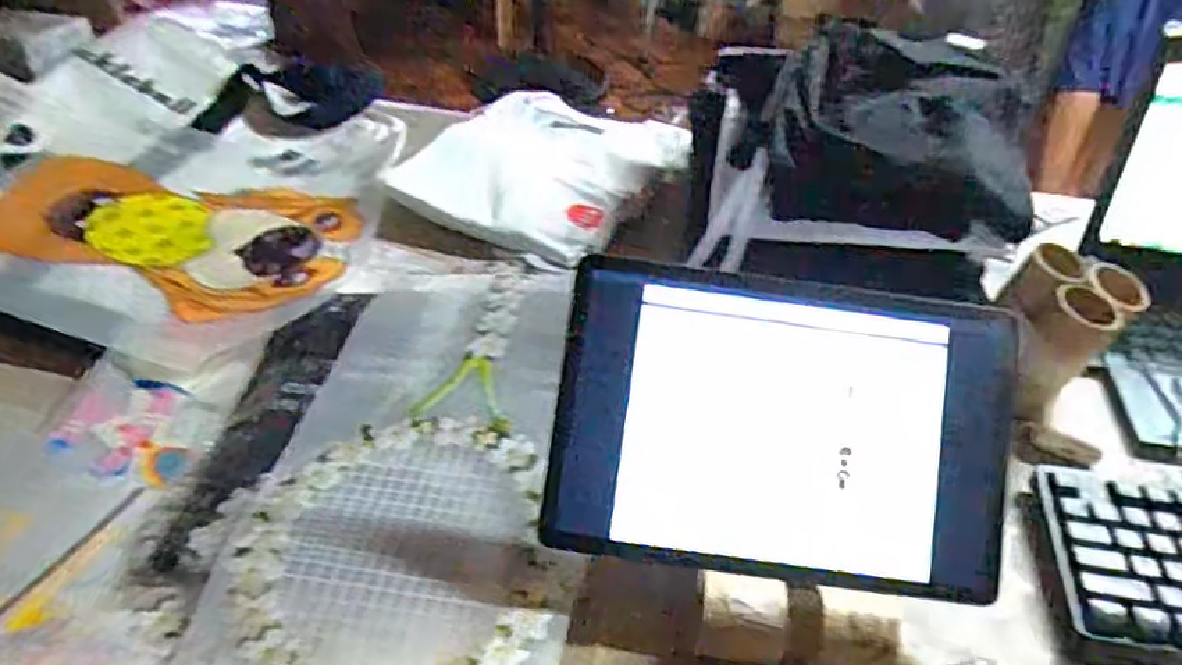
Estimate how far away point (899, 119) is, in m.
0.581
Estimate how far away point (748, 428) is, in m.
0.461
